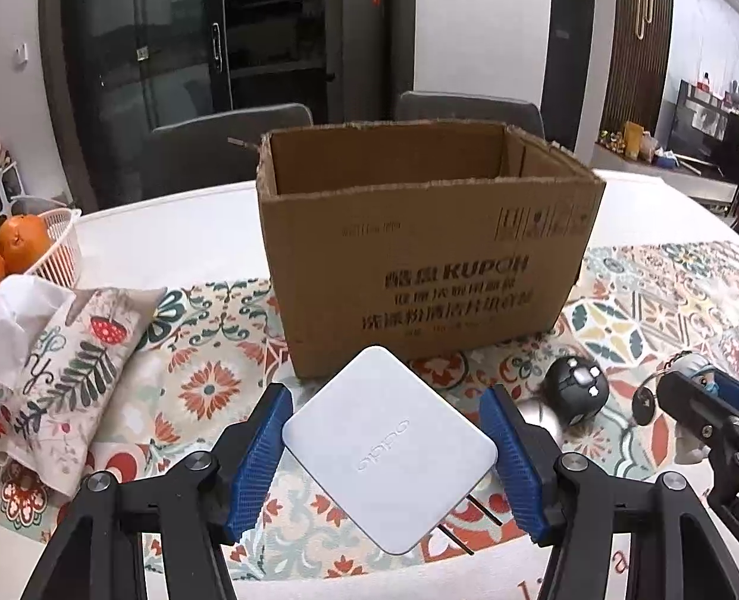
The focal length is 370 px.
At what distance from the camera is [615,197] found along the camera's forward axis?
0.55 m

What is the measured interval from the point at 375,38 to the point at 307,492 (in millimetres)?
1599

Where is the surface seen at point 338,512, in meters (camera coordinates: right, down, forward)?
(-0.020, 0.129, 0.195)

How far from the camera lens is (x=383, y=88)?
138.9 cm

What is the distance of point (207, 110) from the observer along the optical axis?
1.25 m

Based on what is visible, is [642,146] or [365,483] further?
[642,146]

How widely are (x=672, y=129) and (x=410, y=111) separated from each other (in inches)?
115.81

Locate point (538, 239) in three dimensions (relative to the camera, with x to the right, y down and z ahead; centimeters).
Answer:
(11.2, -4.0, 22.2)

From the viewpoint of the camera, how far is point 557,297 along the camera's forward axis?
0.27m

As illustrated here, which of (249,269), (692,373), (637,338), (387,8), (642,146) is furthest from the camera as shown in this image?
(642,146)

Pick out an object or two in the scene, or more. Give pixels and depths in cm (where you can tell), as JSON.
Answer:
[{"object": "tissue pouch", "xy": [63, 363]}, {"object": "white square charger", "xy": [390, 444], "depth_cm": 9.6}, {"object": "open cardboard box", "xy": [424, 250], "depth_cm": 21.0}]

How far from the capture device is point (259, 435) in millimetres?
91

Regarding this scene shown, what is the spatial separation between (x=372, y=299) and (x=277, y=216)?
8.1cm

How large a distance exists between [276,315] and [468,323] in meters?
0.17

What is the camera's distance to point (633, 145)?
191.7cm

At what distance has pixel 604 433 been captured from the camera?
220mm

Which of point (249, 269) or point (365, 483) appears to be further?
point (249, 269)

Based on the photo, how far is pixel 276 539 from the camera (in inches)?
7.08
